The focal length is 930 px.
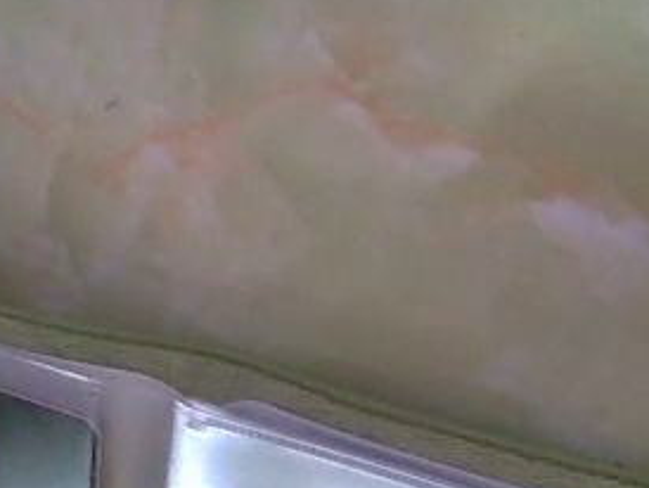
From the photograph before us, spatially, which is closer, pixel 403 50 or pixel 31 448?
pixel 403 50

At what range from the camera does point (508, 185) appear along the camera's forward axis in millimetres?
116

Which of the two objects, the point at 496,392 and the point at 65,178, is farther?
the point at 65,178

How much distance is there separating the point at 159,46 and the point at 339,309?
1.92 inches

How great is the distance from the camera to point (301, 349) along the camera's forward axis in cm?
13.4

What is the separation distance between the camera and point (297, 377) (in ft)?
0.440

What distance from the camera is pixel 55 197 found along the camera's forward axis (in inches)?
6.11

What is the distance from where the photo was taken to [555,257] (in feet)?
0.373

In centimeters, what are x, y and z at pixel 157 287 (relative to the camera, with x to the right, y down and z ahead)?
(-2.6, 0.7, 14.6)

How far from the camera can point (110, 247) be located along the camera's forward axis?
0.493 ft

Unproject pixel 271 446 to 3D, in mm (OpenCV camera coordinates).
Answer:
(-7, 28, 128)

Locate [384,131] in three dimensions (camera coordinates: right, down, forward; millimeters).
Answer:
(8, -15, 124)

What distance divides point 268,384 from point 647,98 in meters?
0.064

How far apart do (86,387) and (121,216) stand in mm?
28

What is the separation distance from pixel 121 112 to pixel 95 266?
1.02 inches

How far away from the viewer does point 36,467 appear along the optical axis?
0.471ft

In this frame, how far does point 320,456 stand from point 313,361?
0.015 metres

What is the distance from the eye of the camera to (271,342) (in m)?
0.136

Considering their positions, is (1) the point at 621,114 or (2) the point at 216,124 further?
(2) the point at 216,124

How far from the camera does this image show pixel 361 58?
12.4cm
